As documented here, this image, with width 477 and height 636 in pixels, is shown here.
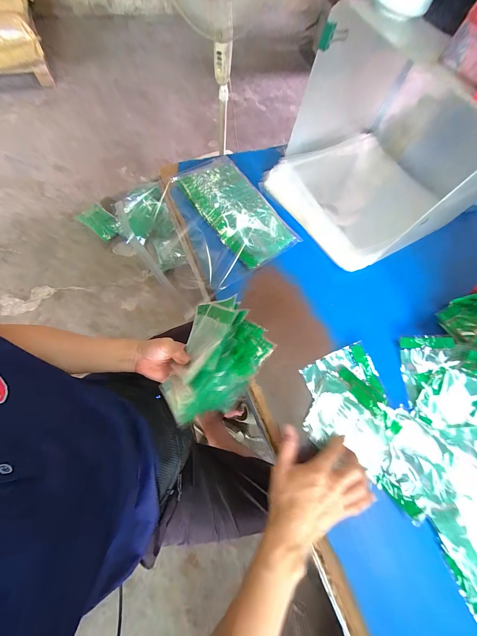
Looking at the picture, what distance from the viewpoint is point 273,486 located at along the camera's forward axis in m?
0.326

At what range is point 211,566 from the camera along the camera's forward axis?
0.850 metres

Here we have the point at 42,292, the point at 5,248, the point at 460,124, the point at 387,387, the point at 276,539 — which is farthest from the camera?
the point at 5,248

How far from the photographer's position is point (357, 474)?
32.8 centimetres

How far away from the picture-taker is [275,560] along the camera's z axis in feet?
0.905

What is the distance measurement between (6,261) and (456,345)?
1.836 metres

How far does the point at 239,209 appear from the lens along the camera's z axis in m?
0.520

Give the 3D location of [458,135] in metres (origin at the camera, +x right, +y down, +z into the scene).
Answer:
(0.471, -0.390, 0.501)

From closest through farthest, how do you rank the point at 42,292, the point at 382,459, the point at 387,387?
the point at 382,459
the point at 387,387
the point at 42,292

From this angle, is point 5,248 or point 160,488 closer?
point 160,488

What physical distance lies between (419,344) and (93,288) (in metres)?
1.388

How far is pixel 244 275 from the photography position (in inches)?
18.97

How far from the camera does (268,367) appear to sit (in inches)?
16.89

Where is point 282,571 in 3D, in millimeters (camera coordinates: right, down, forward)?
(51, 294, 271)

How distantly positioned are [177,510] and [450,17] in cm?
101.6

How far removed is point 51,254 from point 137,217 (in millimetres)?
514

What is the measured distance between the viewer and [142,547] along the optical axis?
39.7 centimetres

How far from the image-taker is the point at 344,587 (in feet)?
1.057

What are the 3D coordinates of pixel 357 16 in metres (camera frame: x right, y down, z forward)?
(0.195, -0.493, 0.384)

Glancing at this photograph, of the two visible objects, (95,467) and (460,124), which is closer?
(95,467)

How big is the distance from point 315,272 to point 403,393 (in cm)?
28.9

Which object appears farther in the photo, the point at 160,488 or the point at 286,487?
the point at 160,488

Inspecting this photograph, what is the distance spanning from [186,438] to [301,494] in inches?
10.96
